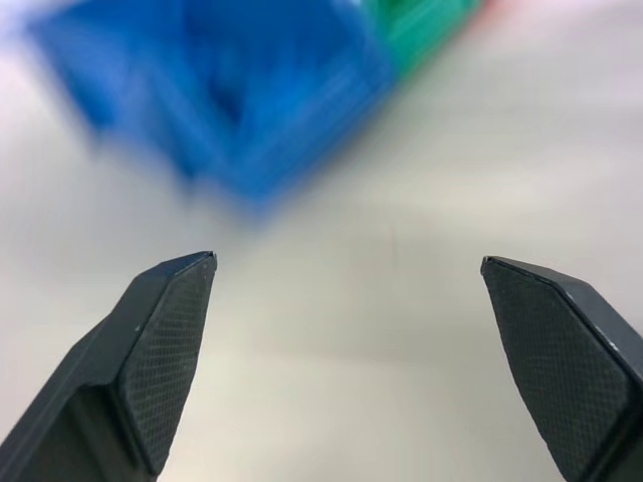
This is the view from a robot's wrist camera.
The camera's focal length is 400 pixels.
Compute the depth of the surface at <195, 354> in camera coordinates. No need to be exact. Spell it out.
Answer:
Eighty-seven millimetres
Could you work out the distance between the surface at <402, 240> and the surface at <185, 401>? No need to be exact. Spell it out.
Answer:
One hundred eighteen millimetres
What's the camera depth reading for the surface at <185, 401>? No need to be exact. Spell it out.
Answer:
Eighty millimetres
